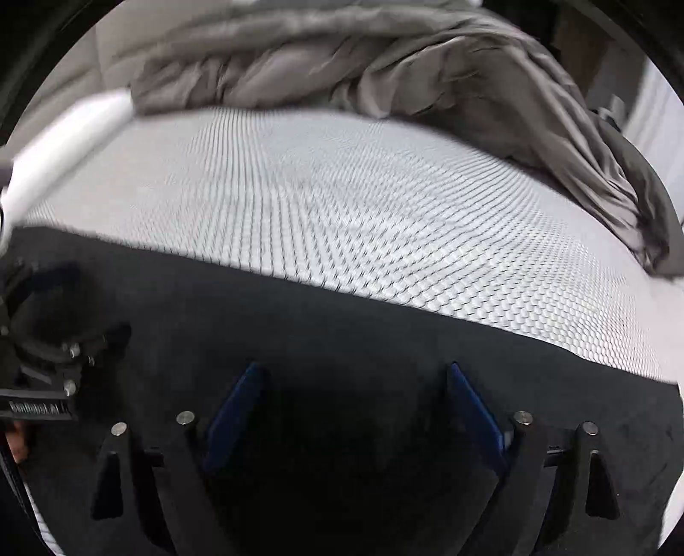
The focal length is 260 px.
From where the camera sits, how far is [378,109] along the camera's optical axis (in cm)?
38.6

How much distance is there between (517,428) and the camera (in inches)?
2.47

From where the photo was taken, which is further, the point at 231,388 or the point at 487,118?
the point at 487,118

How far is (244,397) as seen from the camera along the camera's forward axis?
0.088 metres

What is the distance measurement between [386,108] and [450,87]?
123 mm

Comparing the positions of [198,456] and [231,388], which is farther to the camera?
[231,388]

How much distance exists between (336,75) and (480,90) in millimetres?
244

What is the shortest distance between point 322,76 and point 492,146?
0.346 metres

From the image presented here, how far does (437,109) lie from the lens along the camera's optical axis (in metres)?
0.361

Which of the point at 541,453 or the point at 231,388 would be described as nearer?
the point at 541,453

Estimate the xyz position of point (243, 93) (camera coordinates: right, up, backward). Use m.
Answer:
(-0.202, 0.376, -0.356)

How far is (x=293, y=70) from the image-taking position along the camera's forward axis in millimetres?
313

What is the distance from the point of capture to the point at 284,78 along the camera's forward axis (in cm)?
32.8

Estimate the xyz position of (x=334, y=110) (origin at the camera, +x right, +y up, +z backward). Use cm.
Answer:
(-2.9, 32.9, -39.1)

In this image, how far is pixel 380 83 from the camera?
0.335 m

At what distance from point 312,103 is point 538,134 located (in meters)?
0.415

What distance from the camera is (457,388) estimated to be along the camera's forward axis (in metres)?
0.100
